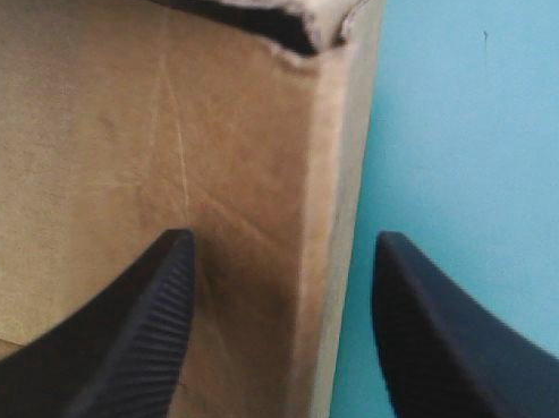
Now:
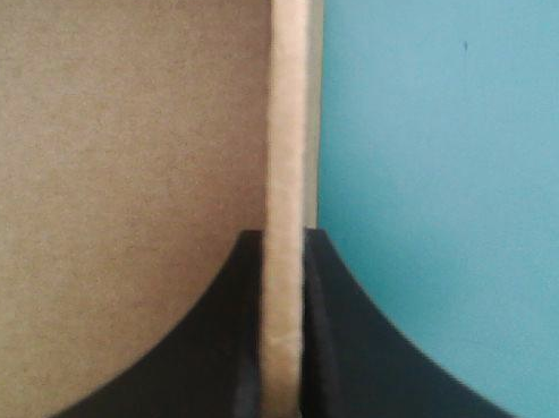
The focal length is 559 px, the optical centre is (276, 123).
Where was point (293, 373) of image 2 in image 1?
moved
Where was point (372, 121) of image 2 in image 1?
[405, 100]
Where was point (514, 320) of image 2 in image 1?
[527, 268]
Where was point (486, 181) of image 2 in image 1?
[503, 150]
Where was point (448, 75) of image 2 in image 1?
[470, 61]
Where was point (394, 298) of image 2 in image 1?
[421, 247]
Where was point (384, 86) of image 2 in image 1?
[416, 71]
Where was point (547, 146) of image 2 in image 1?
[557, 121]
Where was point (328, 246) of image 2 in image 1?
on the gripper
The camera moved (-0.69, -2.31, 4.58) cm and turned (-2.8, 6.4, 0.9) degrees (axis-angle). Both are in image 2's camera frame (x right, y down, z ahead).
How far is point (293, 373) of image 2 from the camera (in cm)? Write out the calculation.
In image 1: it moved, so can't triangulate
Depth by eye ≈ 8.2 cm
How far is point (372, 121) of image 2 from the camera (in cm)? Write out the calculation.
In image 1: (405, 100)
Lens distortion: small
Corrected for the turn = (405, 100) rotated by (2.8, -6.4, -0.9) degrees = (340, 72)
Disparity in y = 72 - 121 = -49 px
Pixels from centre = 72 - 123 = -51 px
Depth = (focal length × move down - pixels from centre × move ahead) / disparity = (559 × (-2.31) - (-51) × 4.58) / (-49) = (-1291.29 - (-233.58)) / (-49) = -1057.71 / (-49) = 21.6 cm
